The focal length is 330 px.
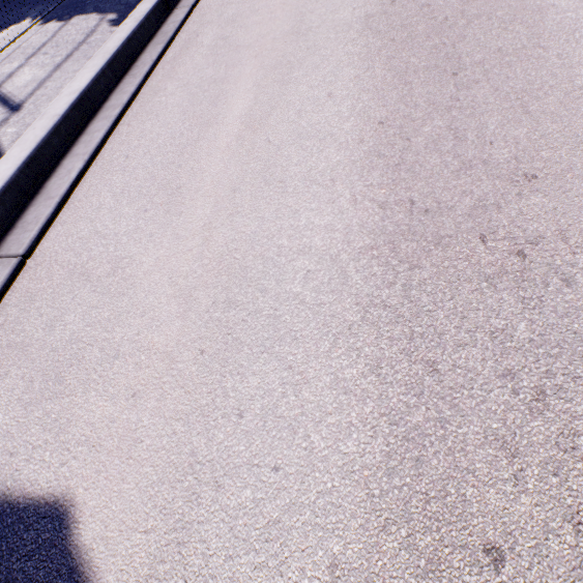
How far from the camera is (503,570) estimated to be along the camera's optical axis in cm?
107

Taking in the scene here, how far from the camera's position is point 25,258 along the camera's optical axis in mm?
2527

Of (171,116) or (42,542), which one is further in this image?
(171,116)

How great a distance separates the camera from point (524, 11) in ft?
9.86

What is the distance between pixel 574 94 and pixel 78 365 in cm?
354

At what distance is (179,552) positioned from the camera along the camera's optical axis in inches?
49.5

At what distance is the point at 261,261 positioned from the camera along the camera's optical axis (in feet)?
6.65

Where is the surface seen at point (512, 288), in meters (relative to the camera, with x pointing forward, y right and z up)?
(1.61, 1.03, 0.01)

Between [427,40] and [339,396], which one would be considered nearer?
[339,396]

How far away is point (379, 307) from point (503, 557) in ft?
3.36

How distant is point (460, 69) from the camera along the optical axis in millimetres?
2722

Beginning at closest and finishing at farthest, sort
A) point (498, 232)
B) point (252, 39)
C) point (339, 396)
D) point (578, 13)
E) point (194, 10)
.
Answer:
point (339, 396), point (498, 232), point (578, 13), point (252, 39), point (194, 10)

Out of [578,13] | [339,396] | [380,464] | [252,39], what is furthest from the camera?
[252,39]

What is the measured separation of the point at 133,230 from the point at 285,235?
4.00ft

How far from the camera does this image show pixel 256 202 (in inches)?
92.4

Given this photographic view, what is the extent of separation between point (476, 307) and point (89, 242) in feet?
8.62

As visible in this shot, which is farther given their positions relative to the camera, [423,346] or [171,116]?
[171,116]

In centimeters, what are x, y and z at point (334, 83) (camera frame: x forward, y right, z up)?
(303, 38, 185)

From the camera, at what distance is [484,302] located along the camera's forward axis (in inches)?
62.8

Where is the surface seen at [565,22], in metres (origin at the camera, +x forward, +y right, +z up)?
(2.77, 2.15, 2.11)

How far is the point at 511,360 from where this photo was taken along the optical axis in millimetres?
1427

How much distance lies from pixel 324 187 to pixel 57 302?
199 cm

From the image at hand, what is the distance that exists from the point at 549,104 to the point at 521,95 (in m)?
0.19
